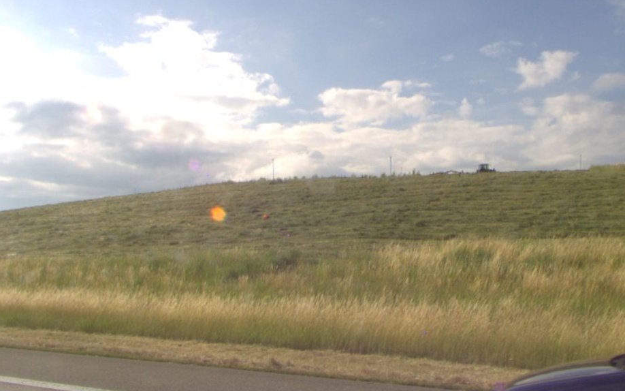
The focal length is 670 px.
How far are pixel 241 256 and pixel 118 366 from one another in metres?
25.3

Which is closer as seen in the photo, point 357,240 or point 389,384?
point 389,384

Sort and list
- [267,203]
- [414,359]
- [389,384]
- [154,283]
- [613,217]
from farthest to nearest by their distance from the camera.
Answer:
[267,203] > [613,217] > [154,283] > [414,359] > [389,384]

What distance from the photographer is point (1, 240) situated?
6661 cm

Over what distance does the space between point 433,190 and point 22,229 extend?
4631cm

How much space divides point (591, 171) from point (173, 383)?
72370mm

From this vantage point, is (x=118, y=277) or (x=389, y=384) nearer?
(x=389, y=384)

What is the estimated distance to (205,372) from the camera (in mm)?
10439

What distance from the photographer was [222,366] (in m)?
11.2

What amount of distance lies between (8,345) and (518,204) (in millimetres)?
43215

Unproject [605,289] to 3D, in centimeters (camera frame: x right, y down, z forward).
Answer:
(910, 279, 2025)

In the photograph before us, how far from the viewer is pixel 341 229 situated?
156ft

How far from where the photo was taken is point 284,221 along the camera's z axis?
55.0m

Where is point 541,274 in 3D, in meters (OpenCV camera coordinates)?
(8.76, 2.88, 25.07)

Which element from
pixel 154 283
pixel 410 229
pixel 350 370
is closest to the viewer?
pixel 350 370

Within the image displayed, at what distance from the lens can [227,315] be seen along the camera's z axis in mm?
16527

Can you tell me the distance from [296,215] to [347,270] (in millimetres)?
27812

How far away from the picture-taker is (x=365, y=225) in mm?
47493

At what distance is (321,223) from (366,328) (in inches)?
1445

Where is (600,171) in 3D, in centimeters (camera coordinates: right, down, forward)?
(3348, -261, 7695)

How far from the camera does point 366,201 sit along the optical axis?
65338 millimetres

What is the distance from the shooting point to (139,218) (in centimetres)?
7530

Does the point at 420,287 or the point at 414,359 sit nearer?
the point at 414,359
